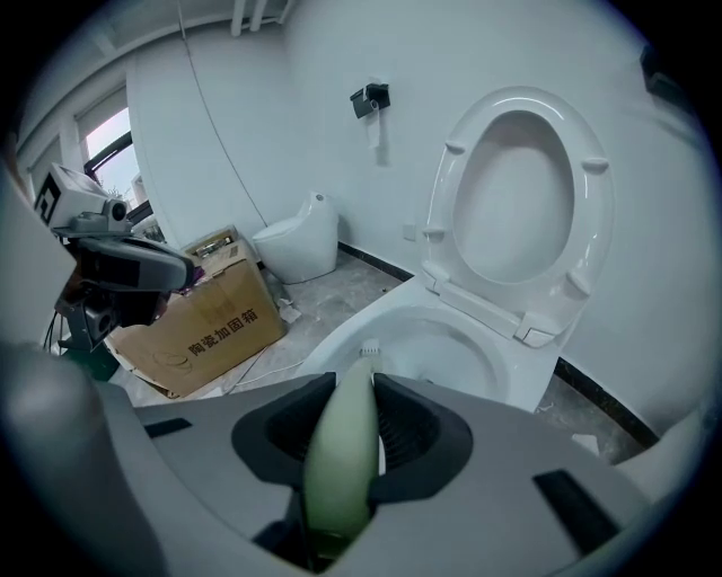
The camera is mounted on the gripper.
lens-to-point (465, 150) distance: 240 millimetres
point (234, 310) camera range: 642 millimetres
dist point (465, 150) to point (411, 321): 389 millimetres
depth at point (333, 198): 1387 millimetres
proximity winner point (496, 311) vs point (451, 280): point (496, 311)
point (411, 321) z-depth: 400 millimetres
